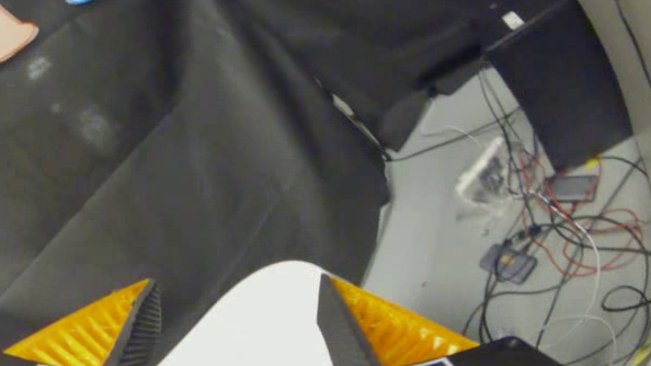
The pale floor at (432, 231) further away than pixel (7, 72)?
yes
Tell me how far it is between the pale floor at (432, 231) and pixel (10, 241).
Around 93.8 centimeters, point to point.
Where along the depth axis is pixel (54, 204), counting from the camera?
Roughly 55.6 centimeters from the viewpoint.
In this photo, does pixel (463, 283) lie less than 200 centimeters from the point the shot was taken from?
yes
